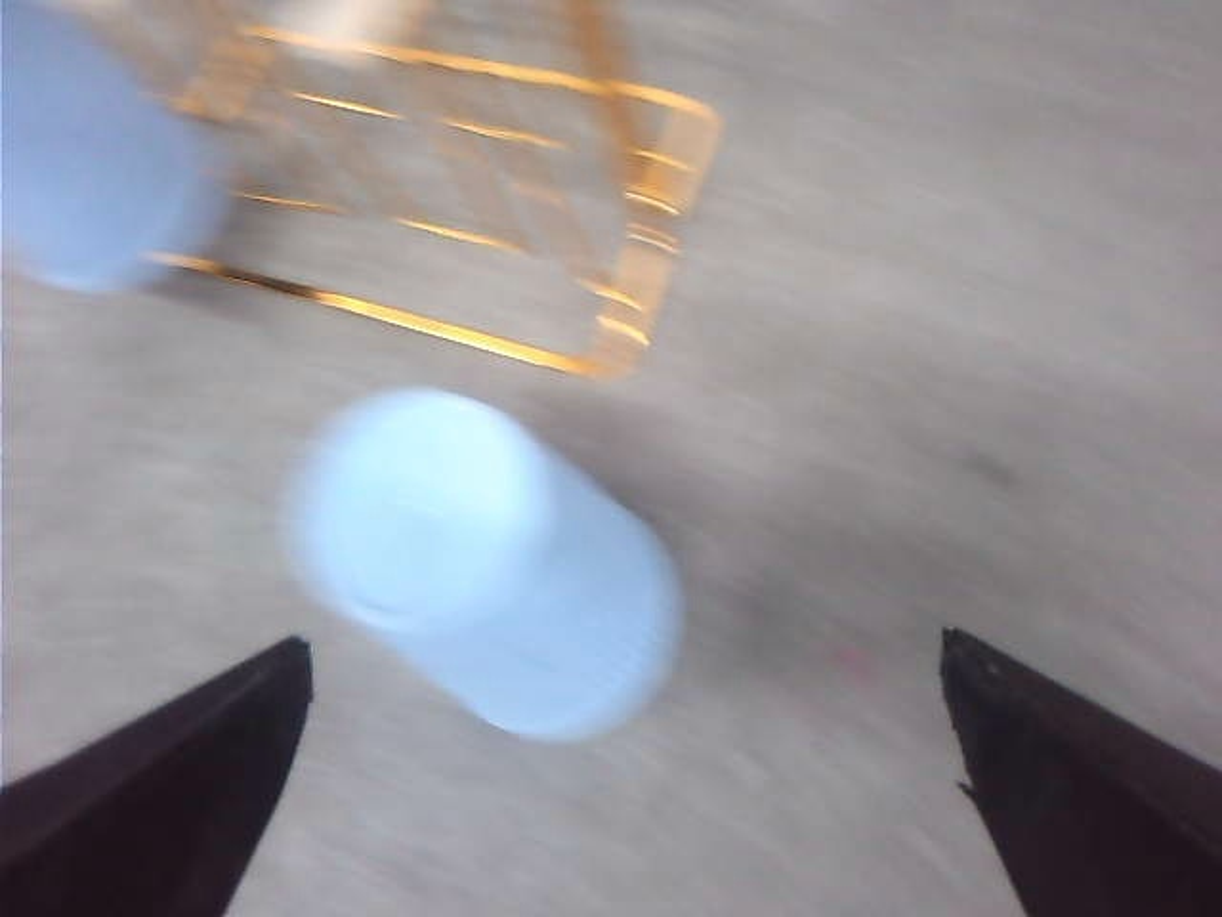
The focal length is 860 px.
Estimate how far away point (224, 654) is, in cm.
31.0
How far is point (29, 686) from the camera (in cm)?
31.9
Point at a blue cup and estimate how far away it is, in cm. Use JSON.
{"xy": [443, 530], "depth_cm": 19.2}
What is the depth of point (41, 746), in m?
0.310
